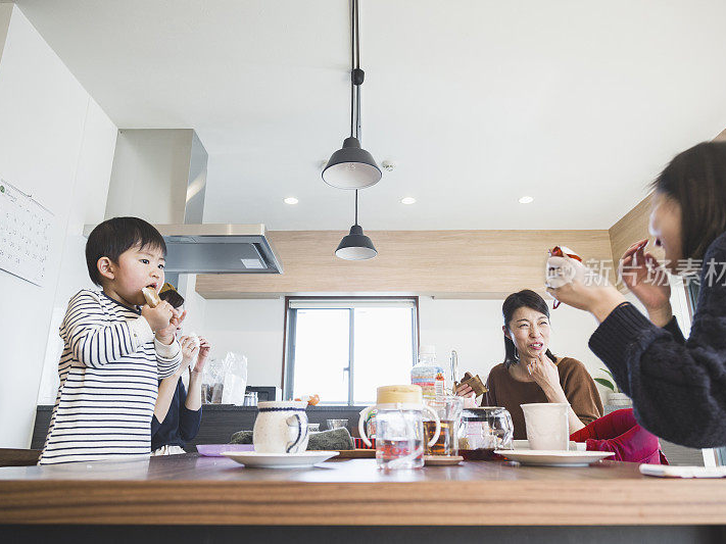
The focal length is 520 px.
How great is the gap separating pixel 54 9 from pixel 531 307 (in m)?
2.43

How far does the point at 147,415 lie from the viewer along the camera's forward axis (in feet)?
4.23

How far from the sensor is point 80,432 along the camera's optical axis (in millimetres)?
1173

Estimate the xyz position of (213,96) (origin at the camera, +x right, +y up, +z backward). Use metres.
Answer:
(-0.84, 0.99, -2.92)

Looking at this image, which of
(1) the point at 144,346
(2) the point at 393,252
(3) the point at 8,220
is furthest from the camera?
(2) the point at 393,252

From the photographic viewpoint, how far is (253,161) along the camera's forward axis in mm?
3634

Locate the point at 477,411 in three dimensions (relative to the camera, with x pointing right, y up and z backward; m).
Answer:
(0.25, -0.30, -1.12)

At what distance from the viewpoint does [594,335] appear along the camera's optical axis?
28.8 inches

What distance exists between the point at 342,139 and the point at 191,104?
927 millimetres

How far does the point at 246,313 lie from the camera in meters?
4.95

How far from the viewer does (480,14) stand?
2324 mm

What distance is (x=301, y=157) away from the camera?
11.7 feet

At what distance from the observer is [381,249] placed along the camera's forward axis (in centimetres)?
478

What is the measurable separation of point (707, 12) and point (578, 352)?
307cm

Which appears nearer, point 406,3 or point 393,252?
point 406,3

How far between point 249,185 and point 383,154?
3.70 feet

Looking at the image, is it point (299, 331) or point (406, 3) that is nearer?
point (406, 3)

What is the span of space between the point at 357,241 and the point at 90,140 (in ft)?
5.53

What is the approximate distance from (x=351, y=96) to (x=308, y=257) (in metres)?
2.25

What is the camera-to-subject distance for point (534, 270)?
4.67m

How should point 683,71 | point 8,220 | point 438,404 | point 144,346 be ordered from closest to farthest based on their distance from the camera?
point 438,404
point 144,346
point 8,220
point 683,71

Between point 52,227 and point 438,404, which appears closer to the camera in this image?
point 438,404

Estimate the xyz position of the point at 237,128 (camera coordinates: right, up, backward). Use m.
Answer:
(-0.78, 0.90, -3.23)
